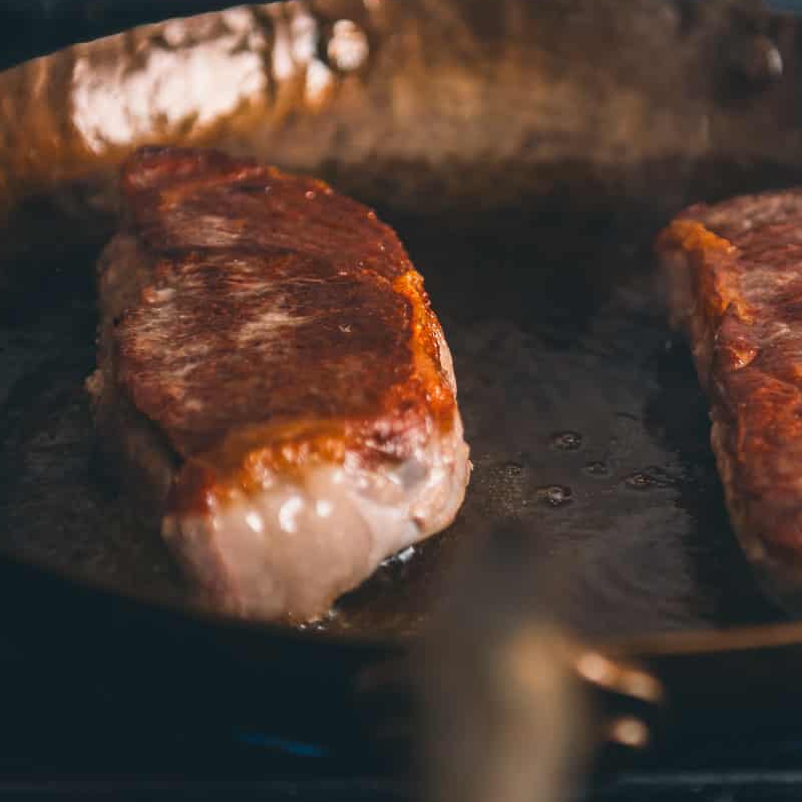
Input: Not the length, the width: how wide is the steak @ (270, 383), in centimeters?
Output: around 7.8 centimetres
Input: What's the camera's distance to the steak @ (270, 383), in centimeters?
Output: around 55.5 centimetres
